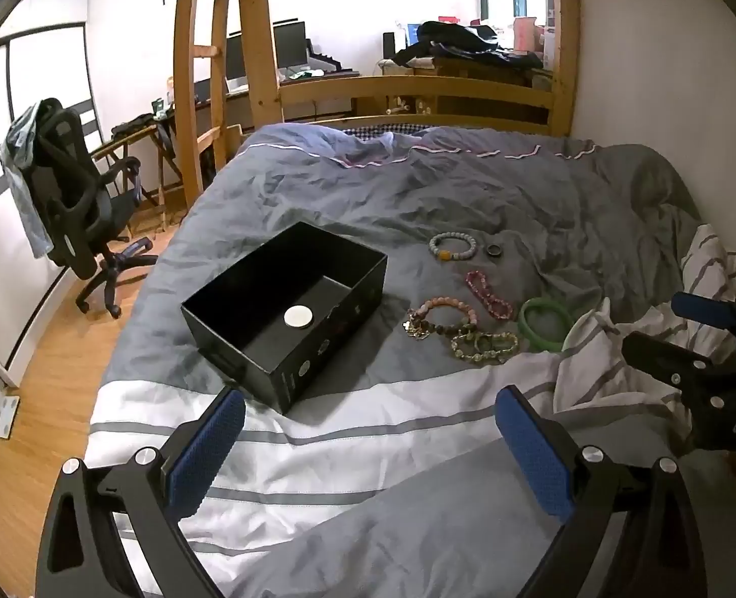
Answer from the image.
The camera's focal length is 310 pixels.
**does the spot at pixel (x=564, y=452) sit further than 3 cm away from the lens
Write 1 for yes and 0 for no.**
1

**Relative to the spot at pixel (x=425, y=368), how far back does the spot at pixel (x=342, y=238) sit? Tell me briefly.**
5.1 cm.

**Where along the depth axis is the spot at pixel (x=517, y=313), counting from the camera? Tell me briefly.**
It's 32.8 cm away.

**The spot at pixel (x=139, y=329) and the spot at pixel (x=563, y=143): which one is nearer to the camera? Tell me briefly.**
the spot at pixel (x=139, y=329)

